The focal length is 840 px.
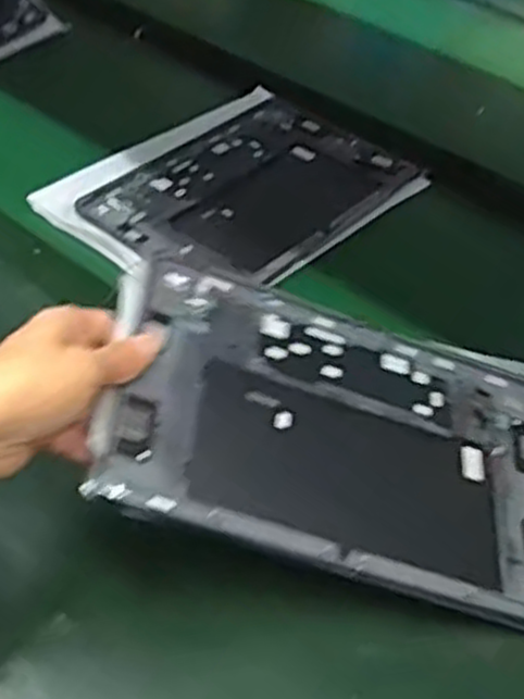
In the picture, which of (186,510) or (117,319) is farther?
(117,319)

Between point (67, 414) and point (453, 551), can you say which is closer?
point (67, 414)

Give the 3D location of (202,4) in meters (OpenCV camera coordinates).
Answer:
(-0.119, -0.660, 1.662)

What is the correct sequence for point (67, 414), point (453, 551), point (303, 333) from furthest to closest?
point (303, 333) > point (453, 551) > point (67, 414)

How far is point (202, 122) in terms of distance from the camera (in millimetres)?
782

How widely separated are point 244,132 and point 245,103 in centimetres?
4.5

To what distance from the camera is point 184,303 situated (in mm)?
477

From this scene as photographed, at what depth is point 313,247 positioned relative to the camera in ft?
2.169

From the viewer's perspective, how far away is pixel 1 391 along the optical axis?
360mm

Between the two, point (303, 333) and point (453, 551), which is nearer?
point (453, 551)

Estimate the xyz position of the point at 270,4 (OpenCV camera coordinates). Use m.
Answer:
(0.010, -0.660, 1.676)

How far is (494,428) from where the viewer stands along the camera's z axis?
20.21 inches

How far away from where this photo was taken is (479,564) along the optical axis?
452 mm

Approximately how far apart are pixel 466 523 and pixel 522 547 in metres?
0.031

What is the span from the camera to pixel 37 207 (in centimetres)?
65.9

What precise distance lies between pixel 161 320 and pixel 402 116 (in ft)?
4.682

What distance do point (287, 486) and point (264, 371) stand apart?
6.9cm

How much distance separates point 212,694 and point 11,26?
2.314 feet

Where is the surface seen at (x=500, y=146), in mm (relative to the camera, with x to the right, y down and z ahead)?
(453, -388, 1711)

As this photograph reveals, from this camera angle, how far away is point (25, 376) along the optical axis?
36.5cm

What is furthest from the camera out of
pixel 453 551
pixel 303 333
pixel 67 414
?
pixel 303 333

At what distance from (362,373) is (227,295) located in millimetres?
91

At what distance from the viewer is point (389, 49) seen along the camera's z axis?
170.0 cm
